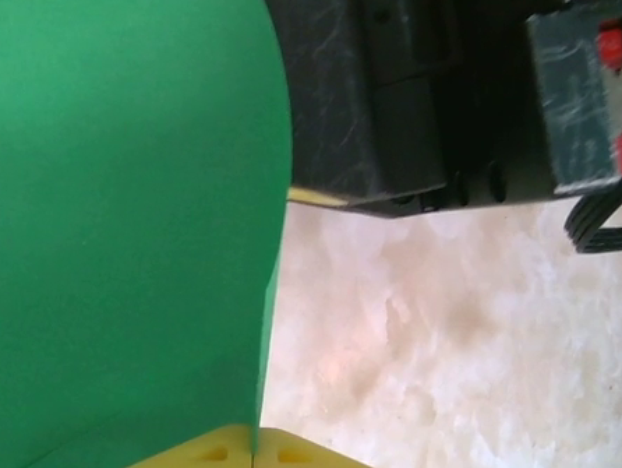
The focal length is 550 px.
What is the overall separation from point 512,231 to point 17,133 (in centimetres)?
20.6

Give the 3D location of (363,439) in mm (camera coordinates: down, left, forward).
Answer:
(63, -16, 168)

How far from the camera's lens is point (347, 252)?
176 millimetres

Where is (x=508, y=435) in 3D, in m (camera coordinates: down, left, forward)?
(0.079, -0.077, 0.220)

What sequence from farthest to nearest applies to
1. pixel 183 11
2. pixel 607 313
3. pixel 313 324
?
pixel 607 313
pixel 313 324
pixel 183 11

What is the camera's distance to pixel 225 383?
11.7cm

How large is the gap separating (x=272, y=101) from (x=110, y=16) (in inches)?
1.17

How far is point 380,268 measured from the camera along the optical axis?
0.185 meters

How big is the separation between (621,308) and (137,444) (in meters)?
0.280

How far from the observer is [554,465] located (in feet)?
0.786

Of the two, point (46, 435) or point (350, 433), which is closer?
point (46, 435)

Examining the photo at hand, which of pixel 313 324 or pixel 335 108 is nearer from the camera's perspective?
pixel 335 108

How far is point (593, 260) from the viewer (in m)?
0.294

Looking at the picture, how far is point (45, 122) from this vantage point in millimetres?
94

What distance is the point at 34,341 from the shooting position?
0.103 metres

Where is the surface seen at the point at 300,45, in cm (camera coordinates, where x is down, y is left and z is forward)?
(-2.9, 0.2, 8.6)

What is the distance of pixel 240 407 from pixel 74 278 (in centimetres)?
4.6

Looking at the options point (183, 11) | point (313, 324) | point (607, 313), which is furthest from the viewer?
point (607, 313)

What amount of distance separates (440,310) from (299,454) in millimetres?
133

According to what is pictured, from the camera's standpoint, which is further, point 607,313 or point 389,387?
point 607,313

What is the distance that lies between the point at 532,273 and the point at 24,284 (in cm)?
21.4

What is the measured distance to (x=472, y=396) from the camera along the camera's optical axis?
20.8cm

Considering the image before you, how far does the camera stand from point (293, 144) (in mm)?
91
